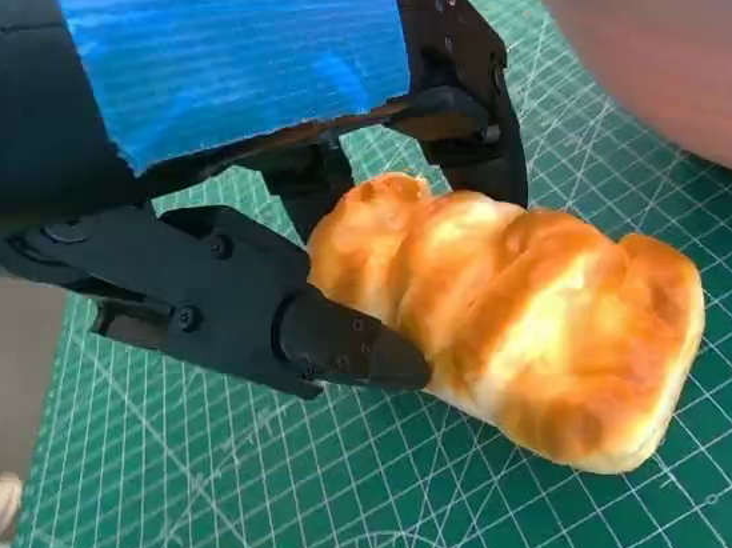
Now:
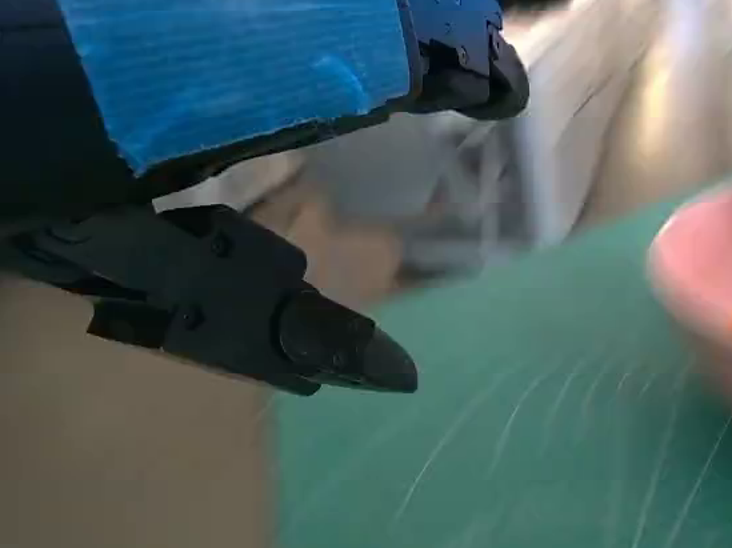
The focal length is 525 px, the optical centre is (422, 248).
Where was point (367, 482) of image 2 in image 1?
[143, 373]
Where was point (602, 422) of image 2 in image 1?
hidden
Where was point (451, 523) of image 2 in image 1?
[230, 427]
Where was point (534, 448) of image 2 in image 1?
hidden
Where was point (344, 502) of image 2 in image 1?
[110, 408]
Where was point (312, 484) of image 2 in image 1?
[81, 387]
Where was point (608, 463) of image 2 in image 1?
hidden
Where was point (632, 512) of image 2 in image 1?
hidden
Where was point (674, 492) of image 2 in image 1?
hidden
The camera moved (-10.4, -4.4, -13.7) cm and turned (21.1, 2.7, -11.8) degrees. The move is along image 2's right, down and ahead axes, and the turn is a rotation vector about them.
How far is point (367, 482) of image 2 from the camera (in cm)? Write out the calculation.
In image 1: (143, 373)
Lens distortion: small
Corrected for the turn = (143, 373) rotated by (-21.1, -2.7, 11.8) degrees = (17, 534)
Disparity in x = 17 − 367 = -350 px
Pixels from centre = 17 − 422 = -405 px
Depth = (focal length × move right − pixels from centre × move ahead) / disparity = (525 × (-10.4) − (-405) × (-13.7)) / (-350) = (-5460 − 5548.5) / (-350) = -11008.5 / (-350) = 31.5 cm
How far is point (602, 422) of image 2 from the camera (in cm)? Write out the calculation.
In image 1: hidden, so can't triangulate
Depth ≈ 31.4 cm
